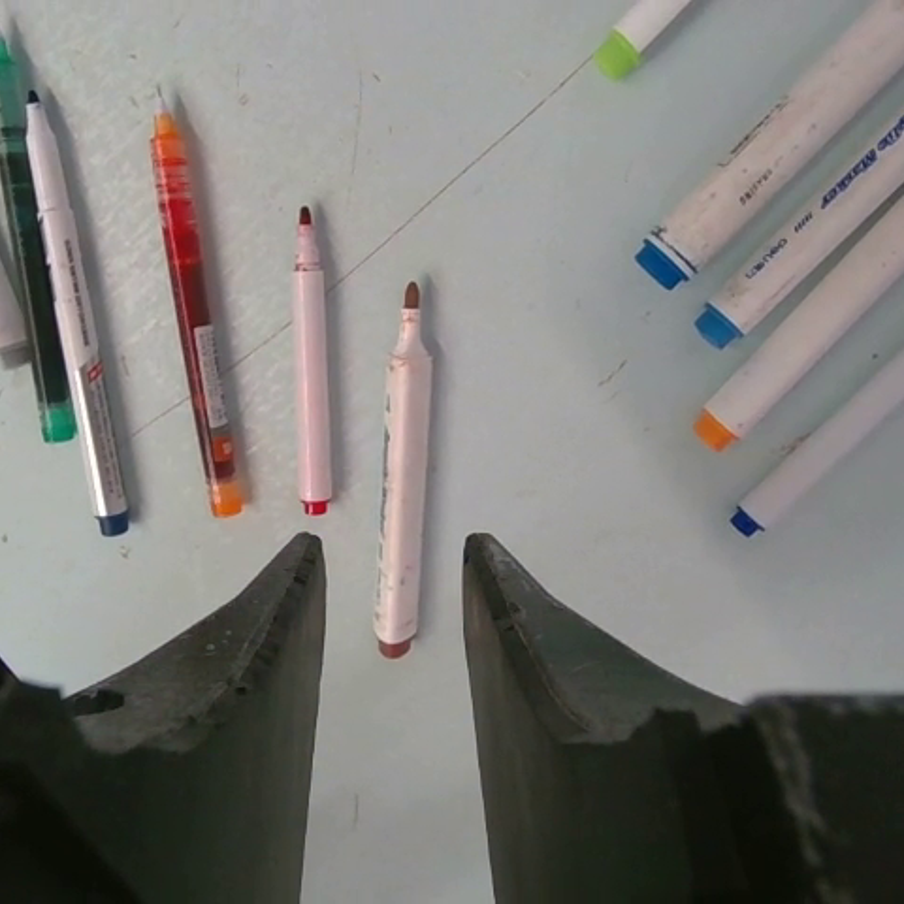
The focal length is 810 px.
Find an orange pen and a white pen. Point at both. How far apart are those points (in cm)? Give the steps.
Orange pen: at (174, 193), depth: about 22.3 cm
White pen: at (74, 319), depth: about 23.8 cm
Gap across the image: about 4.6 cm
Depth gap = 23.8 - 22.3 = 1.5 cm
Straight-line distance = sqrt(gap across the image^2 + depth gap^2) = sqrt(4.6^2 + 1.5^2) = 4.8 cm
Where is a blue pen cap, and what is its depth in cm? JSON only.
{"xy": [718, 330], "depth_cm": 20.5}
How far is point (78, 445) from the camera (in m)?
0.260
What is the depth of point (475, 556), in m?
0.140
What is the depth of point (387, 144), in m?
0.215
